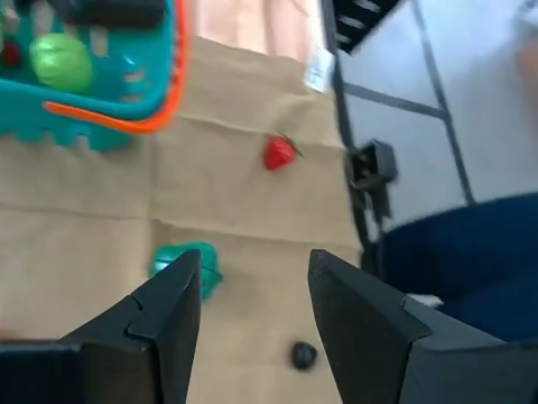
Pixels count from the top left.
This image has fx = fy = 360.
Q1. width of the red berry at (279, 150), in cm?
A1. Approximately 3.6 cm.

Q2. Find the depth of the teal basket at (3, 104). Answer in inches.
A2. About 9.2 in from the camera.

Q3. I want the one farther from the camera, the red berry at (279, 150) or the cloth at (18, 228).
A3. That would be the red berry.

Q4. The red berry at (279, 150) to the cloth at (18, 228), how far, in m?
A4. Close to 0.247 m.

